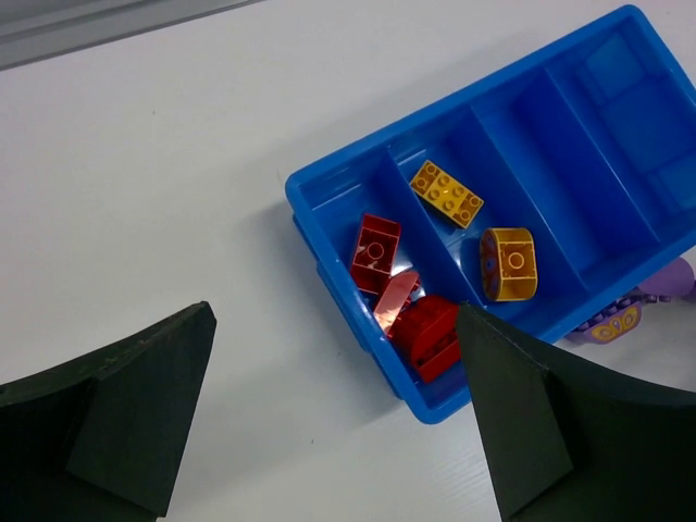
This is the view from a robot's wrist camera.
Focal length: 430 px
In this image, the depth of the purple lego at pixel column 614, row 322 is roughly 15 inches.
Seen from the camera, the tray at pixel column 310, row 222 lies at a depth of 11 inches.
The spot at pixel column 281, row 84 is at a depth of 16 inches.
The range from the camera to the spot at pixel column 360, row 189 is 15 inches.
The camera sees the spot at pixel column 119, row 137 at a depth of 15 inches.
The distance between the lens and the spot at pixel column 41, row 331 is 13 inches.
